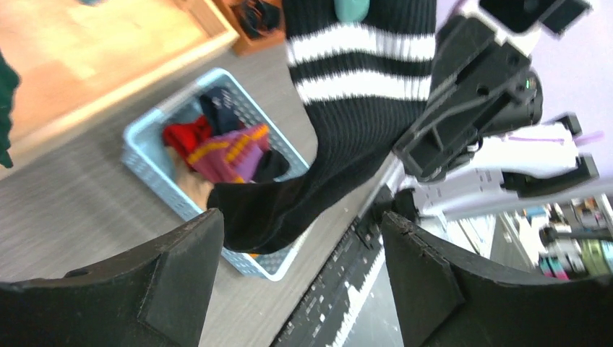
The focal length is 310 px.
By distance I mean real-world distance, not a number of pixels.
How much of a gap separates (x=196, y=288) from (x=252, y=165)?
391 mm

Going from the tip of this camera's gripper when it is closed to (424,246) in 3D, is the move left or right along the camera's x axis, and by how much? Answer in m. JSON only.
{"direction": "right", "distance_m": 0.039}

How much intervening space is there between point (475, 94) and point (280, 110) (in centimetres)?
53.9

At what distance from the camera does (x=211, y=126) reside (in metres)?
0.46

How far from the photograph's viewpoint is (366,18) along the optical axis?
127 millimetres

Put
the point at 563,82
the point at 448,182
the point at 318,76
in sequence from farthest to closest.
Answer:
the point at 563,82
the point at 448,182
the point at 318,76

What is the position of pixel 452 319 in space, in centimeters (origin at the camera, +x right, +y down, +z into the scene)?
(3.6, 3.6, 7.7)

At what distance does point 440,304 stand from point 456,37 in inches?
6.91

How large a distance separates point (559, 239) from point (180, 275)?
1.71 meters

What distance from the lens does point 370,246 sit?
751 mm

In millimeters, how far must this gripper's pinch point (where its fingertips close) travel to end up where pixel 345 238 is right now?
585

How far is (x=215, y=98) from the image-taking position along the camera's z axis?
45.8cm

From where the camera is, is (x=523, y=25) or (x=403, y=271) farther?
(x=523, y=25)

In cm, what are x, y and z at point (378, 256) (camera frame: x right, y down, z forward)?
(17.7, 20.0, 76.6)

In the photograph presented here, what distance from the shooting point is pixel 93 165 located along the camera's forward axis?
0.42 meters

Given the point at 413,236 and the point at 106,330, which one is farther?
the point at 413,236

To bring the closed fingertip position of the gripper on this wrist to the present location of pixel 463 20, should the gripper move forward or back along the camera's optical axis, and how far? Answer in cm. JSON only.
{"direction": "forward", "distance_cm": 5.1}

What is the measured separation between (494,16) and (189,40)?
1.708 feet

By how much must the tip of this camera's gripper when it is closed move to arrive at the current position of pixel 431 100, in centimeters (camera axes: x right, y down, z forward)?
(7.1, -5.9, 2.3)

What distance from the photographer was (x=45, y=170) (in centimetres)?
38.9

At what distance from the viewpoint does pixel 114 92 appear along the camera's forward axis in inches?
16.47

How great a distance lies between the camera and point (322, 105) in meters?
0.14

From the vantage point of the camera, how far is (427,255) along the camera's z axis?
0.09 metres

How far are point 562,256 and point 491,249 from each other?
12.640 feet

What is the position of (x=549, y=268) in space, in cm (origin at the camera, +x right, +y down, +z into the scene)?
(324.8, 124.2, 412.1)

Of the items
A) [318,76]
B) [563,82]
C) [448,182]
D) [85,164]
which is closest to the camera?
[318,76]
